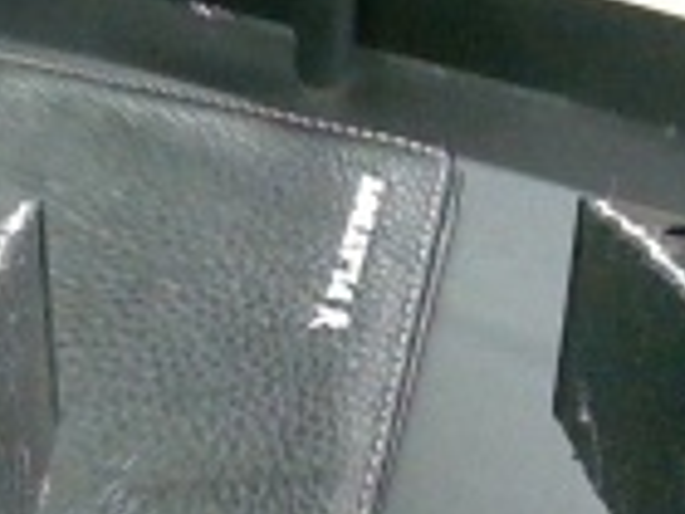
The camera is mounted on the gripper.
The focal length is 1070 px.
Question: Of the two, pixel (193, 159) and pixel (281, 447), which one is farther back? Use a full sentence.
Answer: Between pixel (193, 159) and pixel (281, 447), the one lying at greater depth is pixel (193, 159).

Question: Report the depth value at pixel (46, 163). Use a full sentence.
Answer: Pixel (46, 163) is at a depth of 197 millimeters.

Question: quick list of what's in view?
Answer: Wallet-like item, gripper jaws, grey surface, dark background shapes

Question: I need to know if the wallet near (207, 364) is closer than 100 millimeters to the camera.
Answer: Nope.

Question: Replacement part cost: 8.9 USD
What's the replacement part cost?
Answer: The replacement part costs 8.9 USD.

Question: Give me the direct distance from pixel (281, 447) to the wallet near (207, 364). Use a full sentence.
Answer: Measured in 3D, the distance from pixel (281, 447) to the wallet near (207, 364) is 19 millimeters.

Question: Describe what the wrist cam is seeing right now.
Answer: A dark, pebbled item with stitched edges and small white lettering near one corner fills much of the view, lying on a plain grey surface. Dark gripper jaws show at the left and right edges. There are dark, blurry shapes along the top.

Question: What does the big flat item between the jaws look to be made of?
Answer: It looks like leather or imitation leather.

